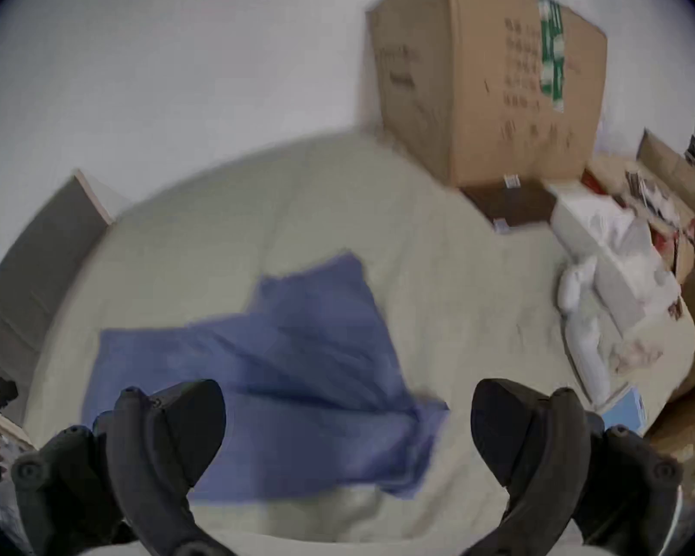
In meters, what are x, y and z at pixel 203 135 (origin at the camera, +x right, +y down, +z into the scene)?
(-0.601, -0.590, 0.794)

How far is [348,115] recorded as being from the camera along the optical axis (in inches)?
33.74

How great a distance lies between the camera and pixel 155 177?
858mm

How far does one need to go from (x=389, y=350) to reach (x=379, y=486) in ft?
0.53

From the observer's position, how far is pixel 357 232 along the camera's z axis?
1.466 ft

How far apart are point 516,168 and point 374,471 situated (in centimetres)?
66.0

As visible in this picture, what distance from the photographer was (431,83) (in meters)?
0.41

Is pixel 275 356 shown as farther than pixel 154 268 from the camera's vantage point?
No

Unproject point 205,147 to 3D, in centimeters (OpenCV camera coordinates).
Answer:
(-60.6, -55.1, 83.3)

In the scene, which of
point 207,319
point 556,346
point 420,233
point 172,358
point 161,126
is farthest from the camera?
point 161,126

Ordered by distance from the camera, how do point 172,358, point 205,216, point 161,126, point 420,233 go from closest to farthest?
point 172,358, point 420,233, point 205,216, point 161,126

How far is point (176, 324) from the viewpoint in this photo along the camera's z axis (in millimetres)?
368

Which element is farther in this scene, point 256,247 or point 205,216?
point 205,216

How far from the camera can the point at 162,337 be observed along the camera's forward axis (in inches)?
13.70

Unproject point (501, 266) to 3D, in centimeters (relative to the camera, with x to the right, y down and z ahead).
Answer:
(25.1, -1.7, 34.8)

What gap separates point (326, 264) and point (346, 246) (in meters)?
0.05

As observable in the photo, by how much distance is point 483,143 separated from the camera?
0.42 meters

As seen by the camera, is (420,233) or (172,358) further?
(420,233)

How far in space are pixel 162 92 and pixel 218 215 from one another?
691mm

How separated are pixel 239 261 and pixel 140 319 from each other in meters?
0.26

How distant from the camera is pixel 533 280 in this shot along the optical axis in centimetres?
32.0

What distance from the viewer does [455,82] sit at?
33.1 cm

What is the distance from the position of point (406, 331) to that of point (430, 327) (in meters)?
0.03
